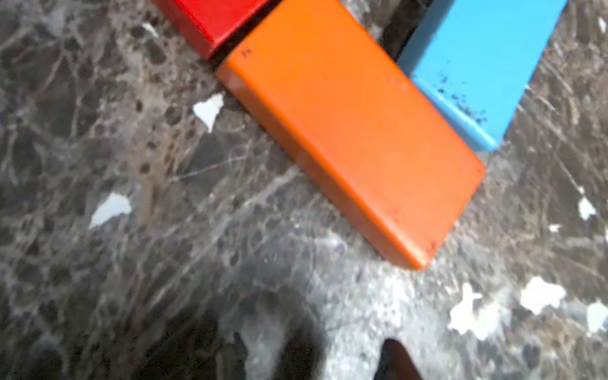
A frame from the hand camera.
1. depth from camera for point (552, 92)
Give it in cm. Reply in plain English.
Relative to the camera, point (552, 92) sits at a depth of 14.4 centimeters.
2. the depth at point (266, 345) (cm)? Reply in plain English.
Looking through the camera, point (266, 345) is about 11.4 centimeters away.
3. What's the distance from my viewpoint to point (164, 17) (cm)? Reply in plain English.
The camera is separated from point (164, 17) by 10.7 centimeters.
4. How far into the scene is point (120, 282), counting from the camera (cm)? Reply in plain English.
The estimated depth of point (120, 282) from the camera is 10.4 centimeters.
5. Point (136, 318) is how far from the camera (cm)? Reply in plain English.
The depth of point (136, 318) is 10.5 centimeters.
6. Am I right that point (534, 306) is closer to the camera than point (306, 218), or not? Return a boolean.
False
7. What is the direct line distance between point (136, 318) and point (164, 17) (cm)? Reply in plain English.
The Euclidean distance from point (136, 318) to point (164, 17) measures 6.0 centimeters.
